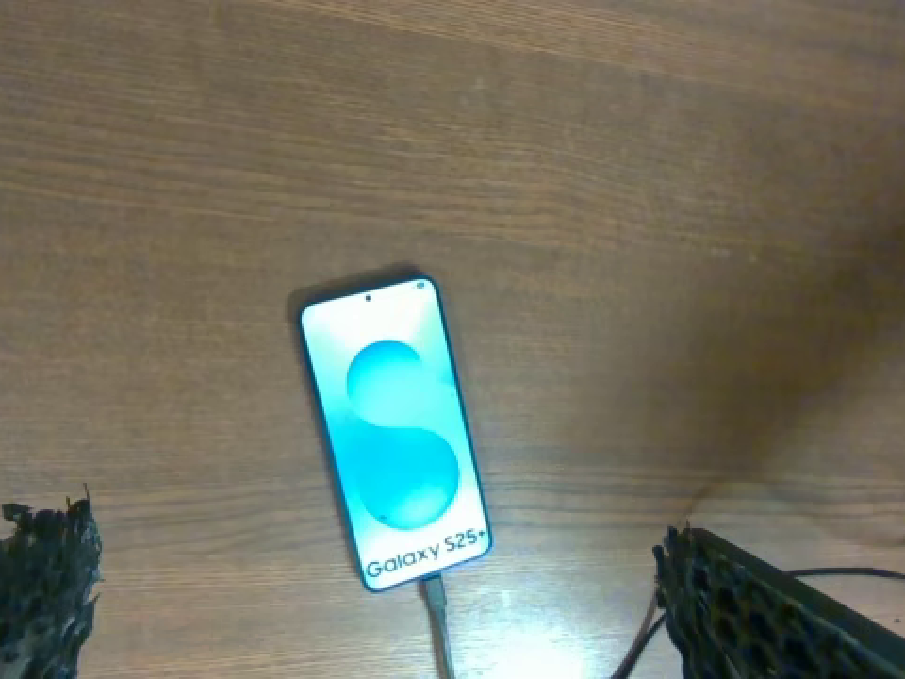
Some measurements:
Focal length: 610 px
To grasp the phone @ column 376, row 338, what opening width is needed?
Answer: Approximately 2.9 inches.
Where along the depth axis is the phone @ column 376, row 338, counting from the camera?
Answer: Approximately 12.4 inches.
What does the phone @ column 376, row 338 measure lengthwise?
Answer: Approximately 6.2 inches.
